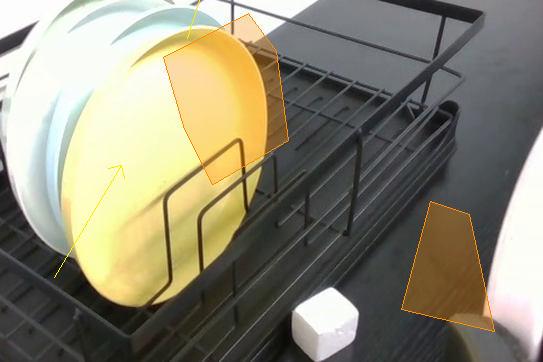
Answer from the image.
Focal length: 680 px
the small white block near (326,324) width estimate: 0.049 m
